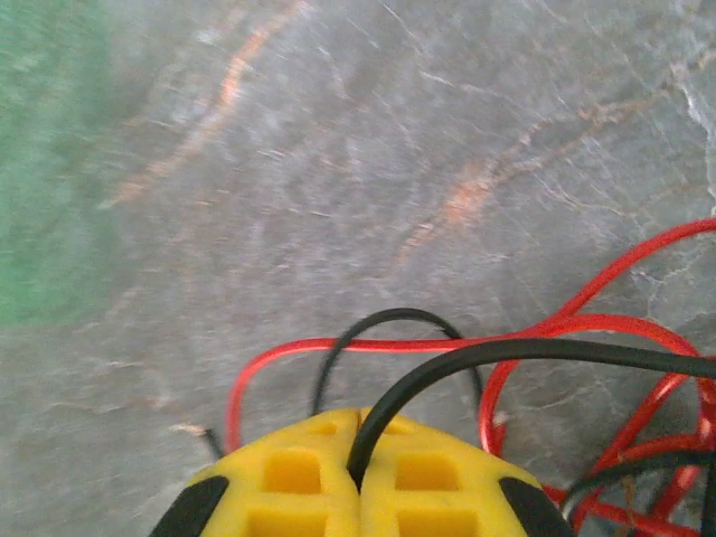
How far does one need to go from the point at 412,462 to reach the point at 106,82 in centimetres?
24.1

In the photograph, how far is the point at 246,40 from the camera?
17.9cm

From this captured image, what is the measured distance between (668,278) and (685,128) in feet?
0.125

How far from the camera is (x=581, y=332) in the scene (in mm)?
119

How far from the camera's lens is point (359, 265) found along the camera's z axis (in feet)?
0.496

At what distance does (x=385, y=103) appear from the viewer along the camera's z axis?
0.488 feet

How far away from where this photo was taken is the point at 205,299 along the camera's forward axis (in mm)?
184

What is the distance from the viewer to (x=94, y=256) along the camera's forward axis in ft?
0.726

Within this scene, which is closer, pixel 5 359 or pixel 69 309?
pixel 69 309

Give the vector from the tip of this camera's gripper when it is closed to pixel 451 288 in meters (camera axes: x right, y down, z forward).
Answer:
(0.027, -0.028, 0.043)

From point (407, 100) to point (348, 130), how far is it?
0.023 metres

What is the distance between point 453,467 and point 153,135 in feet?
0.648

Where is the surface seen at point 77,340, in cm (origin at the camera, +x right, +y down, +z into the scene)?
(-14.9, 4.0, 22.6)

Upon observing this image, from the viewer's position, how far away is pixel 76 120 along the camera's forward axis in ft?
0.765

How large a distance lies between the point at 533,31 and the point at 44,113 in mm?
263

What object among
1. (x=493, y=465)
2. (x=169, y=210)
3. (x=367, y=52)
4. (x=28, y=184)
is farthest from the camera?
(x=28, y=184)

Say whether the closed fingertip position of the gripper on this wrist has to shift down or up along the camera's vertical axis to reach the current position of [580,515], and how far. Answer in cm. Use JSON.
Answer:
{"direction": "down", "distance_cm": 3.2}

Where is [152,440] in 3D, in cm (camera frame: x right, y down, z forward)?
(-9.5, 8.0, 19.7)

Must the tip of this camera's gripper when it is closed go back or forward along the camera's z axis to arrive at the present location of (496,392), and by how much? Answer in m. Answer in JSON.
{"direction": "forward", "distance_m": 0.033}

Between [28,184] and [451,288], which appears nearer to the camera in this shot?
[451,288]

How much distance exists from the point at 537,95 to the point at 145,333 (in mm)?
187

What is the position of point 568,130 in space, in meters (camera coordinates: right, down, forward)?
(0.058, -0.038, 0.122)

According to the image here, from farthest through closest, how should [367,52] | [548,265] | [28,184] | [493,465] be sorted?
1. [28,184]
2. [367,52]
3. [548,265]
4. [493,465]

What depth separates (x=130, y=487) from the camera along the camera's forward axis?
20.3 cm

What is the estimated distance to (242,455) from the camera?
0.070 metres

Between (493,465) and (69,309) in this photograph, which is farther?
(69,309)

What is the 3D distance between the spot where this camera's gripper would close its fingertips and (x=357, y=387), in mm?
57
